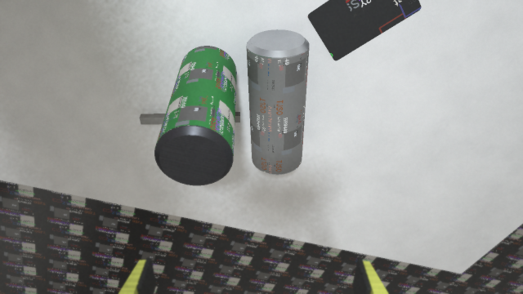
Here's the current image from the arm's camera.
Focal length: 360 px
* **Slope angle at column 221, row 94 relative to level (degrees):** 90°
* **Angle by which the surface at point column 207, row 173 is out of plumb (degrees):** 90°
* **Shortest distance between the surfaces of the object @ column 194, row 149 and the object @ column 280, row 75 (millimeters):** 11mm
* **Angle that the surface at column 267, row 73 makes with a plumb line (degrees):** 68°
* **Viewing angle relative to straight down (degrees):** 39°
